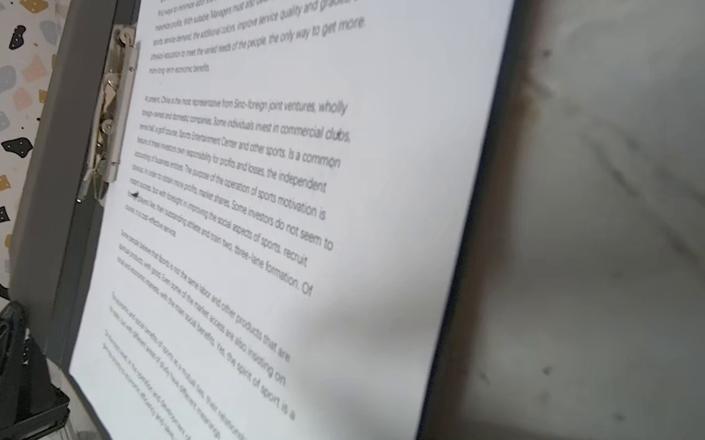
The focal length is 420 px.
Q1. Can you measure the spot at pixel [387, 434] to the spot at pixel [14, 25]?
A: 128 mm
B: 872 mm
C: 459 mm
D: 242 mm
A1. B

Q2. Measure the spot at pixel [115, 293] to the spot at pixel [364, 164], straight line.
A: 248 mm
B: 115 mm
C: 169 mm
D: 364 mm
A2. C

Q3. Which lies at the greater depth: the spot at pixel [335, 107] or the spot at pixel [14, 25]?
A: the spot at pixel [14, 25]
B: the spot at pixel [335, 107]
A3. A

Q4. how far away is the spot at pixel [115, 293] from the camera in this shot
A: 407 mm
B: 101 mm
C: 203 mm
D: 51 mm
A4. C

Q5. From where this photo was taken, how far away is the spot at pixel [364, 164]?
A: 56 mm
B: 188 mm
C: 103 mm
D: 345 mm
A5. C

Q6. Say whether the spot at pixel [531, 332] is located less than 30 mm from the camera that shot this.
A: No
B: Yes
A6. A

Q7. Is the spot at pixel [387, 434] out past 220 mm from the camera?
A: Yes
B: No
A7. B

